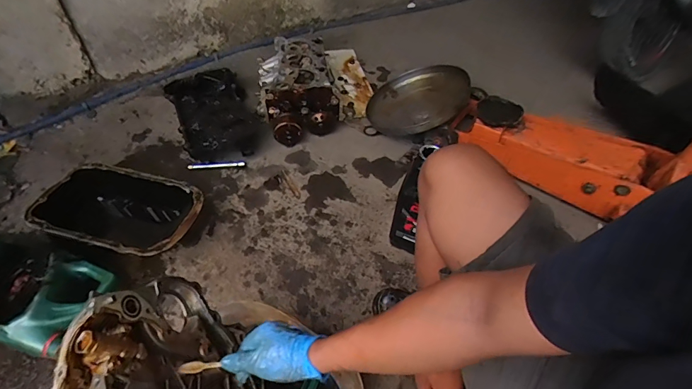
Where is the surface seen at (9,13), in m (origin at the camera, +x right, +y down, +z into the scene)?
(-0.880, -0.475, 1.031)

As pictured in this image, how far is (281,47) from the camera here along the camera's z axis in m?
1.23

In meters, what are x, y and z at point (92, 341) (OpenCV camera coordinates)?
(-0.261, 0.151, 0.405)

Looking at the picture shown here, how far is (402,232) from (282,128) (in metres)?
0.48

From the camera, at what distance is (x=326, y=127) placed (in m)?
1.17

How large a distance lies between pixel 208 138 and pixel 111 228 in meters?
0.33

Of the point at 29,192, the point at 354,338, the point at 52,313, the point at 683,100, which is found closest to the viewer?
the point at 354,338

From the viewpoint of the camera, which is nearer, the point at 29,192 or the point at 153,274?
the point at 153,274

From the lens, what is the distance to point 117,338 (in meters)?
0.43

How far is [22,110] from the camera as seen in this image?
113.5cm

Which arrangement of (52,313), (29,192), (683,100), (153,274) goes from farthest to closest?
(683,100), (29,192), (153,274), (52,313)

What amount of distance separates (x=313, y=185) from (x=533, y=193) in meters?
0.58

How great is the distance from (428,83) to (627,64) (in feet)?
1.94

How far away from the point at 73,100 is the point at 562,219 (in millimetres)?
1426

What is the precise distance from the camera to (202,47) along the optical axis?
1371 mm

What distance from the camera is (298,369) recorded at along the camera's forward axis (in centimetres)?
49.7

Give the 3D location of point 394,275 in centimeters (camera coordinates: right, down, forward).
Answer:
(11.0, 18.5, 89.8)

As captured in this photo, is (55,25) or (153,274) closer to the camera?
(153,274)

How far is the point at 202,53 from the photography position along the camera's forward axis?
54.42 inches

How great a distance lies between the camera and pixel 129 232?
1002 mm

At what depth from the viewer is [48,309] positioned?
0.72 meters

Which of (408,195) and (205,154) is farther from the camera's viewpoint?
(205,154)

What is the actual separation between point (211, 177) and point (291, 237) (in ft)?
1.00
